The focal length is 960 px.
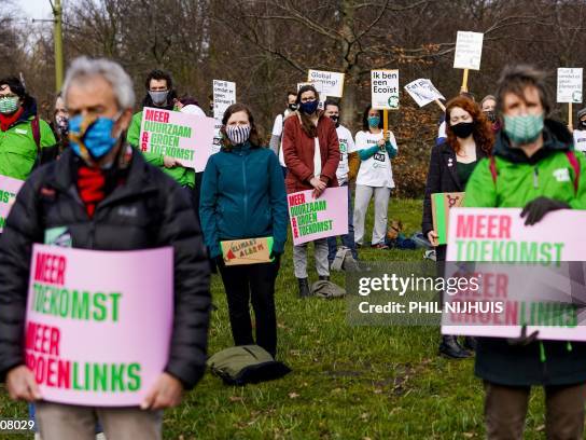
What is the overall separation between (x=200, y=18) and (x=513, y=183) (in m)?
36.6

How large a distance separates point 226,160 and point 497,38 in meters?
21.1

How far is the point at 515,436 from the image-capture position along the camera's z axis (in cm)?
407

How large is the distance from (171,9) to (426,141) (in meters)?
15.5

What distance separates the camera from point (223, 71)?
34.8 metres

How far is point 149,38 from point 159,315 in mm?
39575

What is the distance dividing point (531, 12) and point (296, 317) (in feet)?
79.9

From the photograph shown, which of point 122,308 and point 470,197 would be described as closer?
point 122,308

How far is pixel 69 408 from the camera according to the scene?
345 centimetres

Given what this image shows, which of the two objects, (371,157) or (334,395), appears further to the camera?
(371,157)

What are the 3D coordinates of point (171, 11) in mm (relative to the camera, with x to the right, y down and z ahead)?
(-5138, -8837, 40873)

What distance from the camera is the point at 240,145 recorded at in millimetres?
7263

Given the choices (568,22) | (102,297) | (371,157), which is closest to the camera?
(102,297)

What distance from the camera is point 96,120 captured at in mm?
3447

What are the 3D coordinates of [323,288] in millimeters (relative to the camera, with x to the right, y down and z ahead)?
(342, 763, 10768)

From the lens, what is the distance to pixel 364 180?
14.6 meters

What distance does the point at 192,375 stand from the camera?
3.37m

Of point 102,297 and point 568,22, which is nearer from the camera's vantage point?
point 102,297

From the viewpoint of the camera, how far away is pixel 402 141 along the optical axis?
2995 centimetres

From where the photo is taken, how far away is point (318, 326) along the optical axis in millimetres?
9103

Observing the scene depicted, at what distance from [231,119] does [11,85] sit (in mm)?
2501

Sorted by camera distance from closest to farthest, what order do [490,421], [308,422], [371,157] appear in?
[490,421] < [308,422] < [371,157]

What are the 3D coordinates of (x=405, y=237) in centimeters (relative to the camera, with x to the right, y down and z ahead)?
(180, 28, 1547)
